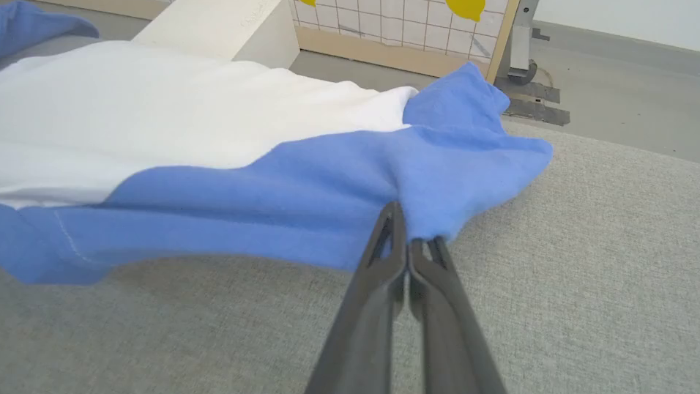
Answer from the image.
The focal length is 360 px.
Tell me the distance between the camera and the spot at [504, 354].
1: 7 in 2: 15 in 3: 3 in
1
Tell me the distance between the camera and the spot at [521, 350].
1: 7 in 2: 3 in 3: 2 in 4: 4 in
1
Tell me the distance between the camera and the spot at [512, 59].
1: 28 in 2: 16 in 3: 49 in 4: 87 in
1
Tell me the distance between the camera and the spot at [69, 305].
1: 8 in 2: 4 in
1
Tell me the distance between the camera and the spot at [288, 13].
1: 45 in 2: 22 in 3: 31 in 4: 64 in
3
